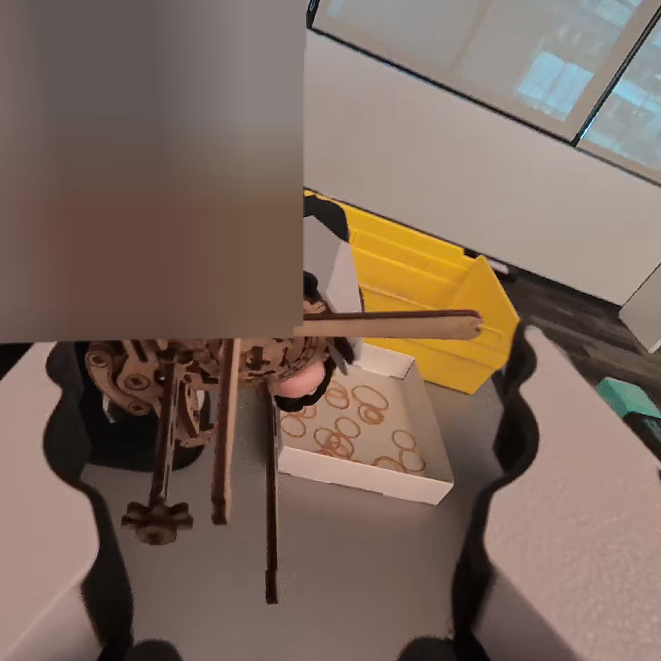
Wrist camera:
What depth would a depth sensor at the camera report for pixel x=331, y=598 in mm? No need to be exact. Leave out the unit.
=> 390
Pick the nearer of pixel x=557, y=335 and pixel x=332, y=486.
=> pixel x=332, y=486
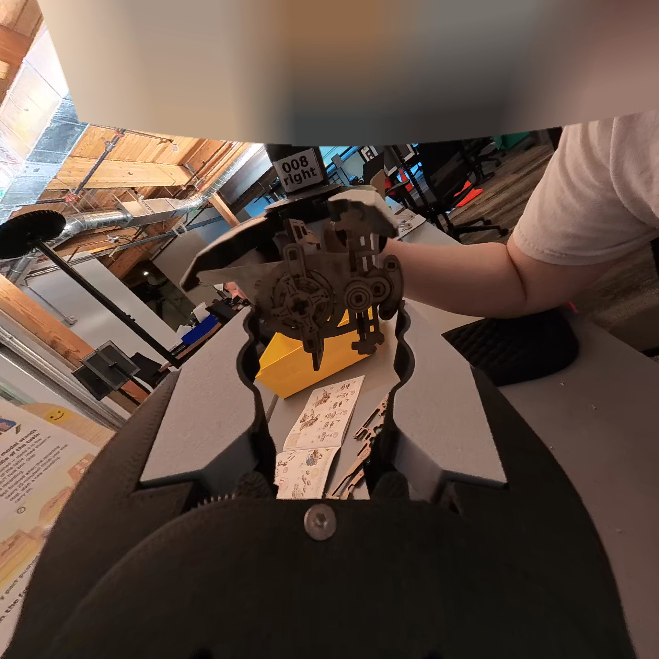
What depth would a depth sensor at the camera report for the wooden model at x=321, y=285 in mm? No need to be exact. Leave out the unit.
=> 126
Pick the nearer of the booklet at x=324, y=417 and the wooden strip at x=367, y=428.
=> wooden strip
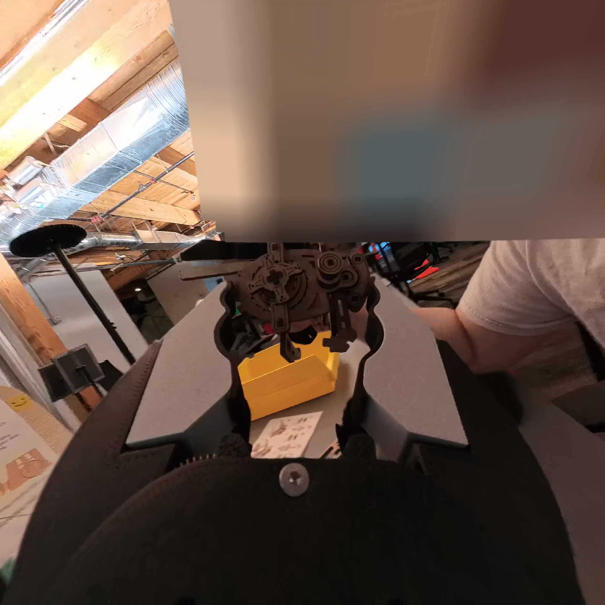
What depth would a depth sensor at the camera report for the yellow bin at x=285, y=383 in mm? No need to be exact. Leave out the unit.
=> 571
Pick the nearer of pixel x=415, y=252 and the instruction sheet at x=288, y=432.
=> instruction sheet at x=288, y=432
